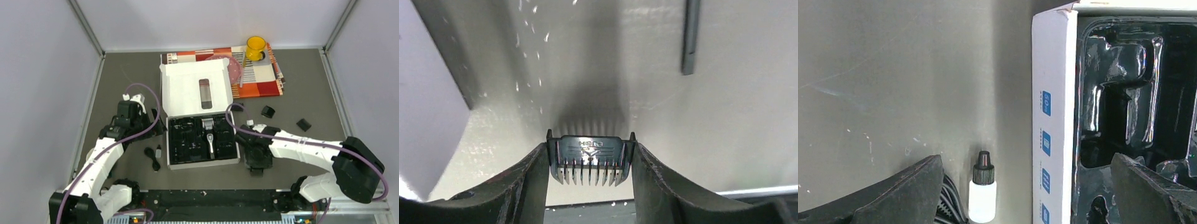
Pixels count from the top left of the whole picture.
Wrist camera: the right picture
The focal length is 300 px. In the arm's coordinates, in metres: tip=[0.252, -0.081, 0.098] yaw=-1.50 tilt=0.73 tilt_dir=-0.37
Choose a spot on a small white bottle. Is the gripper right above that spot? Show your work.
Small white bottle: at (982, 196)
Where the gripper would land: (987, 127)
Gap right in the image ≈ -0.009 m
Gap up in the image ≈ -0.050 m
Image right, in the arm's axes = (cos(yaw), sin(yaw)) = (cos(-1.50), sin(-1.50)) = (0.071, -0.997)
Image up, in the arm's axes = (-sin(yaw), cos(yaw)) = (0.997, 0.071)
Move = gap right × image right + gap up × image up = -0.009 × (0.071, -0.997) + (-0.050) × (0.997, 0.071) = (-0.050, 0.005) m
New position = tip + move = (0.252, -0.081) + (-0.050, 0.005) = (0.202, -0.076) m
Length of the move = √((-0.050)² + 0.005²) = 0.050 m
Lined up (within 0.02 m)? 0.050 ≥ 0.02, so no
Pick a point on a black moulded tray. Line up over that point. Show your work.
Black moulded tray: at (1119, 124)
Where the gripper would land: (987, 127)
Gap right in the image ≈ 0.104 m
Gap up in the image ≈ -0.003 m
Image right, in the arm's axes = (cos(yaw), sin(yaw)) = (cos(-1.50), sin(-1.50)) = (0.071, -0.997)
Image up, in the arm's axes = (-sin(yaw), cos(yaw)) = (0.997, 0.071)
Move = gap right × image right + gap up × image up = 0.104 × (0.071, -0.997) + (-0.003) × (0.997, 0.071) = (0.004, -0.104) m
New position = tip + move = (0.252, -0.081) + (0.004, -0.104) = (0.256, -0.185) m
Length of the move = √(0.004² + (-0.104)²) = 0.104 m
Lined up to begin with (within 0.02 m)? 0.104 ≥ 0.02, so no
